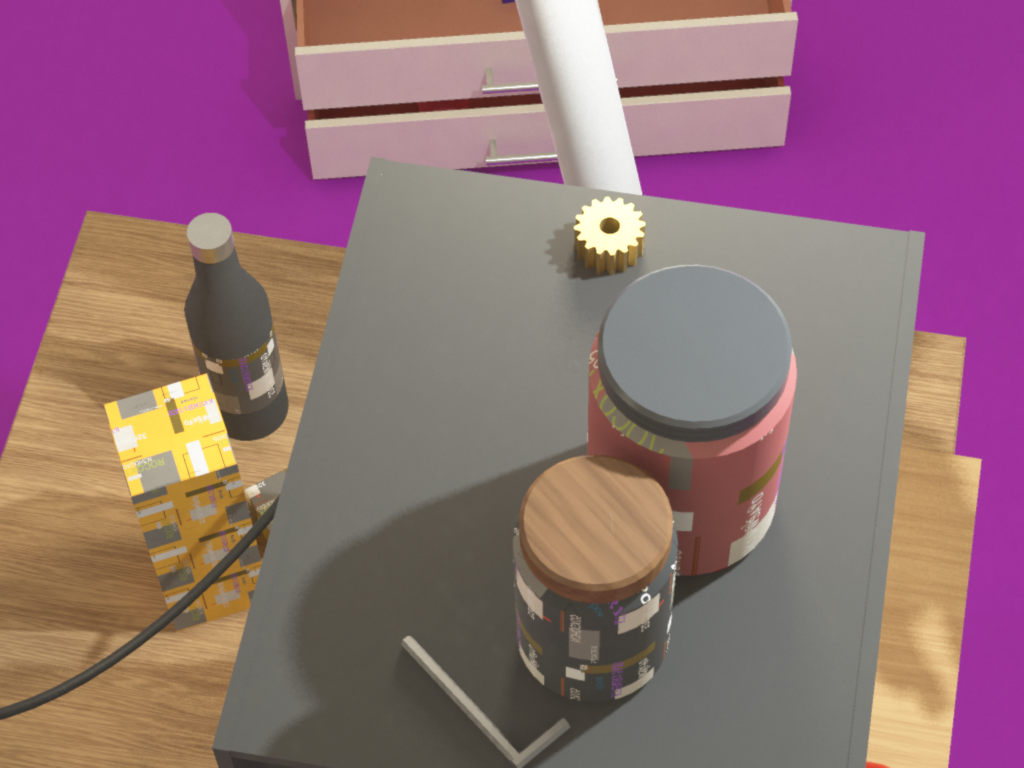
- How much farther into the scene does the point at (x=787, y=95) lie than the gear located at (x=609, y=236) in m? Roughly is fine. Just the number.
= 1.7
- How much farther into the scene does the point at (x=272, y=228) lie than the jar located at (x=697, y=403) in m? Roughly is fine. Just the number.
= 1.9
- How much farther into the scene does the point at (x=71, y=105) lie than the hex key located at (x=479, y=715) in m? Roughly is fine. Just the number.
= 2.0
